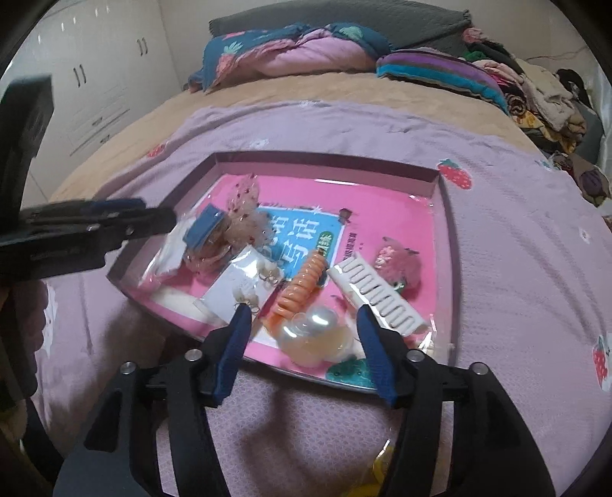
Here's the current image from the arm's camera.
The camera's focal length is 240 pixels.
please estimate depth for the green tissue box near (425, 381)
I can't answer that: there isn't a green tissue box in the photo.

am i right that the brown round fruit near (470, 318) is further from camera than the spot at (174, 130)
This image doesn't seem to have a brown round fruit in it.

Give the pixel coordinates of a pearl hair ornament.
(316, 332)

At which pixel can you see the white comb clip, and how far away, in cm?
(376, 294), 14.1 centimetres

